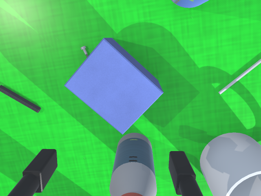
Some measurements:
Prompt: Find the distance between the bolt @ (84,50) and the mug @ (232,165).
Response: 199 mm

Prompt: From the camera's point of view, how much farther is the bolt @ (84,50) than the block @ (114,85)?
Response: 52 mm

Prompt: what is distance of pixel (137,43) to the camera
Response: 253 mm

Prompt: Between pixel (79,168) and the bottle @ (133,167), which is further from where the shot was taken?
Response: pixel (79,168)

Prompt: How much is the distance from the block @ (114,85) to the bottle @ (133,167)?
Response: 79 mm

